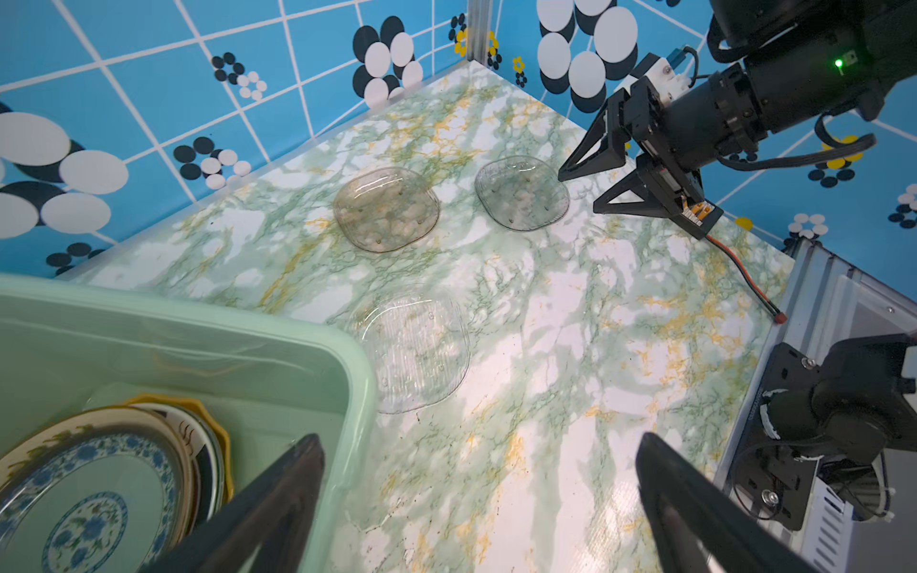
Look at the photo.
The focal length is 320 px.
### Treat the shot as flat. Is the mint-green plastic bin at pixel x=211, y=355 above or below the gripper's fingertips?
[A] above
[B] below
A

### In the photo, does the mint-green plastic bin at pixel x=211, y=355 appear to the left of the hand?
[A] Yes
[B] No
A

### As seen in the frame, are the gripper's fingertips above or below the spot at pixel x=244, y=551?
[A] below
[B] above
B

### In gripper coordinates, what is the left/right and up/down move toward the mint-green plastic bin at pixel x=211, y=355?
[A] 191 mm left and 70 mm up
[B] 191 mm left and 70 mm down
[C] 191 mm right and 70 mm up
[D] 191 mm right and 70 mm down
B

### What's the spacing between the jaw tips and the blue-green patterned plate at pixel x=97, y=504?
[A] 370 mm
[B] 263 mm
A

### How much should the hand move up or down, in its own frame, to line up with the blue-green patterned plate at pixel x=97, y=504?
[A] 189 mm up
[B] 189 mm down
B

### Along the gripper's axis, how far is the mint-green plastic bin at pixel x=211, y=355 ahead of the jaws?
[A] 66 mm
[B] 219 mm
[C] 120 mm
C

